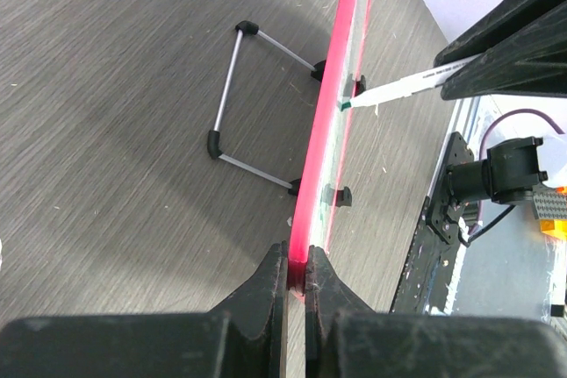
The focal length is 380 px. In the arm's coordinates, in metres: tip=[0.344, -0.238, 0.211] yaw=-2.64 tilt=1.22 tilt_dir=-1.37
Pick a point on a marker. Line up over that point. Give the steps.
Marker: at (420, 82)
Spot straight below the gripper: (143, 275)
Error right in the picture ≈ 0.067 m
Error up in the picture ≈ 0.092 m
Picture right, in the arm's axes = (cos(yaw), sin(yaw)) = (cos(-2.64), sin(-2.64)) = (-0.877, -0.481)
Picture up, in the arm's axes = (-sin(yaw), cos(yaw)) = (0.481, -0.877)
Move = error right × picture right + error up × picture up = 0.067 × (-0.877, -0.481) + 0.092 × (0.481, -0.877) = (-0.015, -0.113) m
New position = tip + move = (0.344, -0.238) + (-0.015, -0.113) = (0.329, -0.351) m
Length of the move = √((-0.015)² + (-0.113)²) = 0.114 m
Lined up before moving (within 0.02 m)? 0.114 ≥ 0.02, so no
